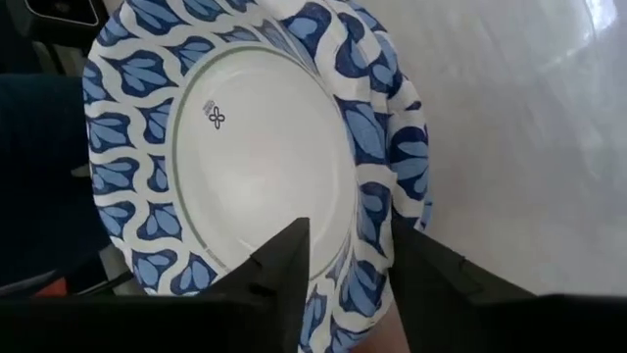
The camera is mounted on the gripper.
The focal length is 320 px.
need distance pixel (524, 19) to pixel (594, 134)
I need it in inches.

I'd say 1.8 inches.

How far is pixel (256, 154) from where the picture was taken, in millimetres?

The camera is 171 millimetres from pixel (256, 154).

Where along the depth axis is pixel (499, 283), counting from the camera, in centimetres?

Around 6.3 centimetres.

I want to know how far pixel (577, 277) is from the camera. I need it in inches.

Pixel (577, 277) sits about 4.6 inches away.

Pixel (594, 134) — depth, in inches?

Approximately 4.3 inches.

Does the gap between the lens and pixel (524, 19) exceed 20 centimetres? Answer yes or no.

no

